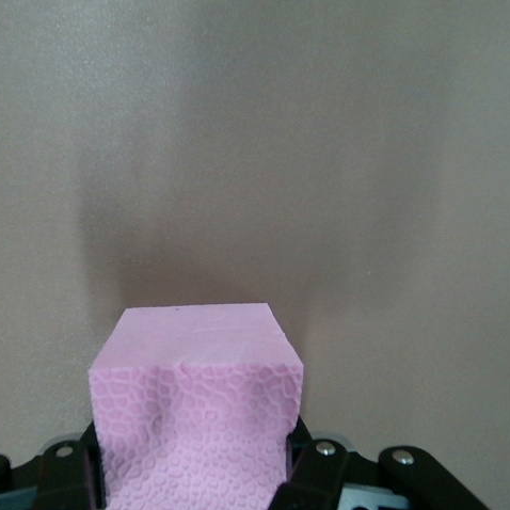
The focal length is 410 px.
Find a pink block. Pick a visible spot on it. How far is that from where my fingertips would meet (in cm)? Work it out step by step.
Where the fingertips would meet: pixel (200, 408), depth ~ 16.4 cm
Pink block: pixel (195, 384), depth ~ 11.3 cm
Ahead = object depth - fingertip depth = 11.3 - 16.4 = -5.1 cm
Right of the fingertips ~ 0.2 cm
Down from the fingertips ~ -2.5 cm
Straight-line distance = sqrt(ahead**2 + right**2 + down**2) = sqrt((-5.1)**2 + 0.2**2 + (-2.5)**2) = 5.7 cm
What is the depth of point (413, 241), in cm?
17.9
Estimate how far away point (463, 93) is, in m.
0.168
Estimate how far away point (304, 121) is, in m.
0.165
